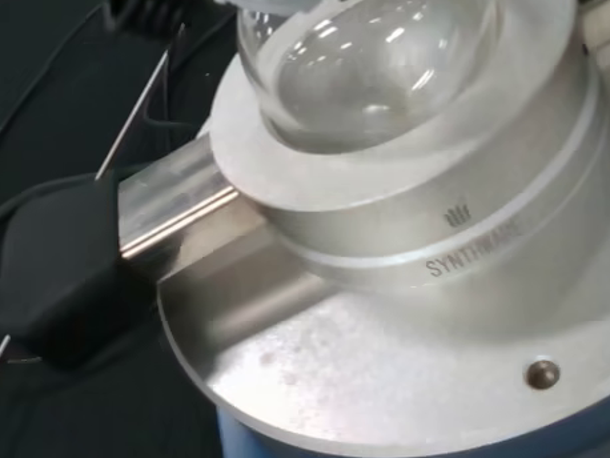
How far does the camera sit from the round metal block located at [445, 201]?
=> Around 14.4 centimeters
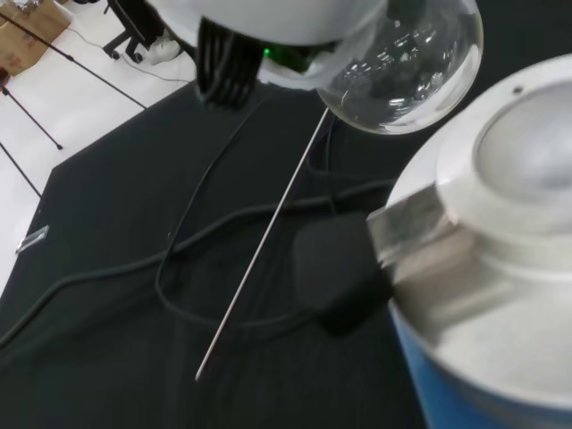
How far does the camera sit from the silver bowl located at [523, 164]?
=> Around 17.7 centimeters
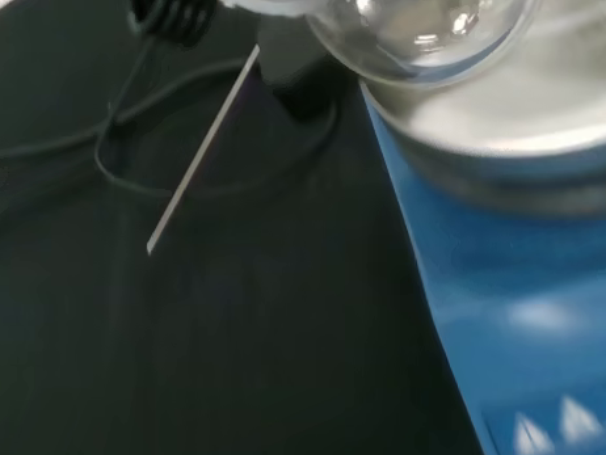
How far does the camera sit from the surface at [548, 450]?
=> Around 20.7 centimeters
